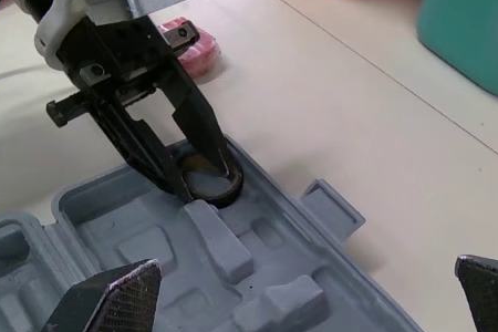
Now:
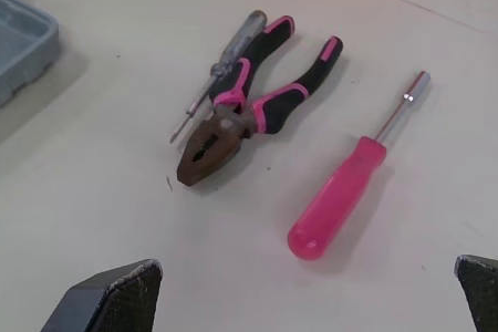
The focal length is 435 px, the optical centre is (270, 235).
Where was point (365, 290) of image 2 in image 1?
out of view
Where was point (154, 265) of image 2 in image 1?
on the gripper
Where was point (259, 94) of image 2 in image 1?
out of view
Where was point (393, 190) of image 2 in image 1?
out of view
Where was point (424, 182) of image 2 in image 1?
out of view
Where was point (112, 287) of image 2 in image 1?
on the gripper
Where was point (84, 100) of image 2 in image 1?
out of view
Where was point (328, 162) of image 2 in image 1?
out of view
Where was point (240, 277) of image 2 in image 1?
out of view
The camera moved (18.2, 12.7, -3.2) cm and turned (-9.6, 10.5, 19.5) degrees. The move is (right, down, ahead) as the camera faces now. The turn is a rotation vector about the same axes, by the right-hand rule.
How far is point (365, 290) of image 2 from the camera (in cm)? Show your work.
Match in image 1: out of view, so can't triangulate
Depth ≈ 21.6 cm
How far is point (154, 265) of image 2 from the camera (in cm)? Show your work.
Match in image 1: it moves with the camera, so can't triangulate
Depth ≈ 10.1 cm
